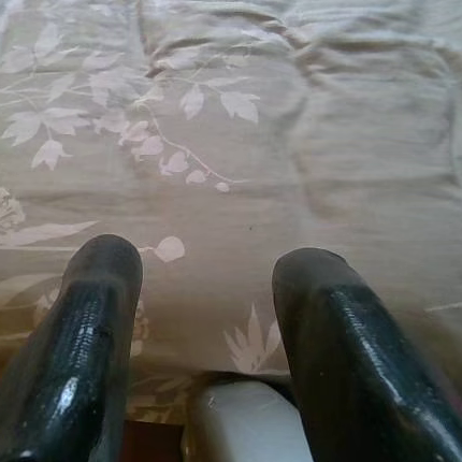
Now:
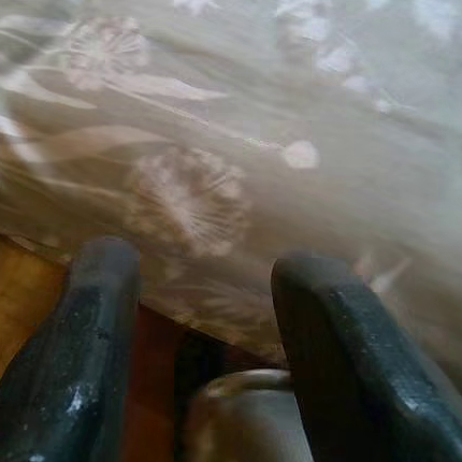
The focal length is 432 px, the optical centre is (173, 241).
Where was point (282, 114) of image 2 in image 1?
[145, 221]
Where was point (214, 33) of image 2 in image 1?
[72, 177]
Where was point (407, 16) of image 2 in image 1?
[220, 112]
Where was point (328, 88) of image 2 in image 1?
[176, 188]
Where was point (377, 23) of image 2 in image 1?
[199, 125]
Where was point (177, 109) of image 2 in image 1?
[59, 246]
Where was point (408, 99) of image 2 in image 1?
[242, 174]
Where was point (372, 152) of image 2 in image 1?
[227, 225]
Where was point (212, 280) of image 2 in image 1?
[143, 378]
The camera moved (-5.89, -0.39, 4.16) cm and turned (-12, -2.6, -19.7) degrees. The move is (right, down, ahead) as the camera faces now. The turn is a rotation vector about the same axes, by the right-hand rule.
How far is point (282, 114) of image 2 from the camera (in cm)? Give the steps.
In image 1: (145, 221)
Lens distortion: small
Without the rotation = (145, 221) rotated by (12, 2.6, 19.7) degrees = (188, 125)
Disparity in x = 188 - 282 = -94 px
Pixels from centre = 188 - 173 = 15 px
Depth = (focal length · move right - pixels from centre · move ahead) / disparity = (432 · (-5.89) - 15 · 4.16) / (-94) = (-2544.48 - 62.4) / (-94) = -2606.88 / (-94) = 27.7 cm
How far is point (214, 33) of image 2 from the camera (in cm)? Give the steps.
In image 1: (72, 177)
Lens distortion: small
Without the rotation = (72, 177) rotated by (12, 2.6, 19.7) degrees = (131, 53)
Disparity in x = 131 - 214 = -83 px
Pixels from centre = 131 - 173 = -42 px
Depth = (focal length · move right - pixels from centre · move ahead) / disparity = (432 · (-5.89) - (-42) · 4.16) / (-83) = (-2544.48 - (-174.72)) / (-83) = -2369.76 / (-83) = 28.6 cm
